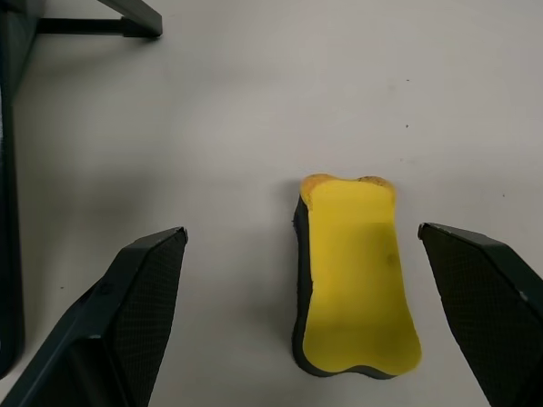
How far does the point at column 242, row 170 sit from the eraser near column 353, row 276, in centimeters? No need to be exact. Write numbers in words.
Six centimetres
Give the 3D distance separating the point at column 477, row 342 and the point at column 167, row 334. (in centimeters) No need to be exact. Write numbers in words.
Seven centimetres
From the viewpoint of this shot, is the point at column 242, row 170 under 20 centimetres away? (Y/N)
Y
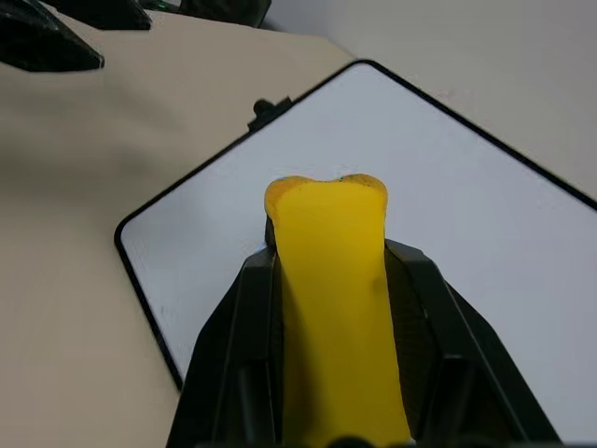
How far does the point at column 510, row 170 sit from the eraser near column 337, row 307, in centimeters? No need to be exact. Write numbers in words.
Fifteen centimetres
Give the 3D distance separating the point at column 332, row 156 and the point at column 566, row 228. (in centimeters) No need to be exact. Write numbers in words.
Twelve centimetres
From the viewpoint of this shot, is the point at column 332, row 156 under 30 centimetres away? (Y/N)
Y
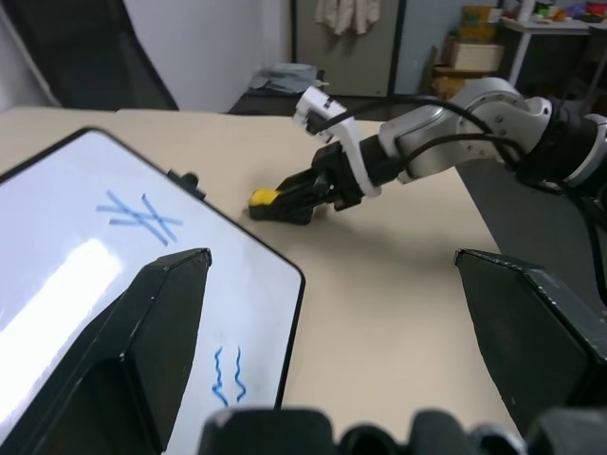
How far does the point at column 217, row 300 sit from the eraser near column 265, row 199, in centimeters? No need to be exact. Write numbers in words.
Seventeen centimetres
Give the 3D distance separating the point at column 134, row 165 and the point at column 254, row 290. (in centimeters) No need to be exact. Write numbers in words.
Thirteen centimetres
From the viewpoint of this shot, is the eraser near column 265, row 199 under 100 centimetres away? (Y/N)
Y
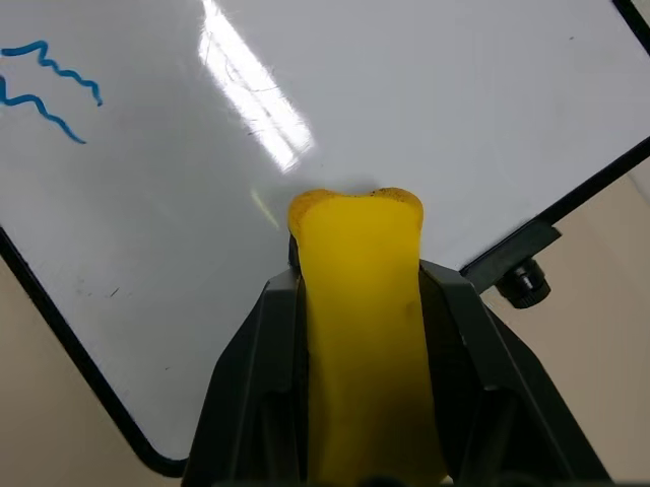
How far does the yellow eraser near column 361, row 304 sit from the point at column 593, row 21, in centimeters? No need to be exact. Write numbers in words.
Eleven centimetres
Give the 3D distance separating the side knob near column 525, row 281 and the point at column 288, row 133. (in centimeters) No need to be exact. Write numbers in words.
Eight centimetres
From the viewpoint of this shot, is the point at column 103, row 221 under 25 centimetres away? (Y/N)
Y
